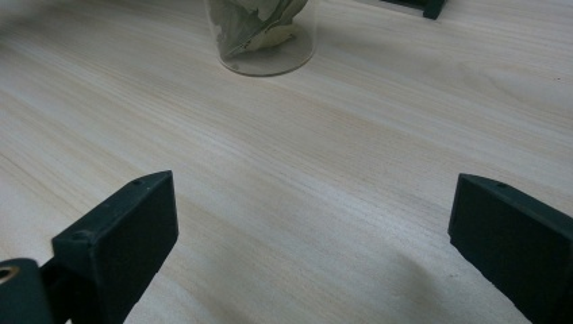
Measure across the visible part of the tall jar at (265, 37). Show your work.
Real size ≈ 5.9 cm
Endpoints: (214, 37), (315, 37)
Size in the image = 315 - 214 = 101 px
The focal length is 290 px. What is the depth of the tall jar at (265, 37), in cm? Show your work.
Depth = focal length * real size / size in the image = 290 * 5.9 / 101 = 16.9 cm
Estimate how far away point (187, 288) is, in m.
0.107
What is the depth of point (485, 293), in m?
0.102
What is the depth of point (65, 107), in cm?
16.7
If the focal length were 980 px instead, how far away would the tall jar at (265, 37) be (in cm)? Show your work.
Depth = focal length * real size / size in the image = 980 * 5.9 / 101 = 57.2 cm
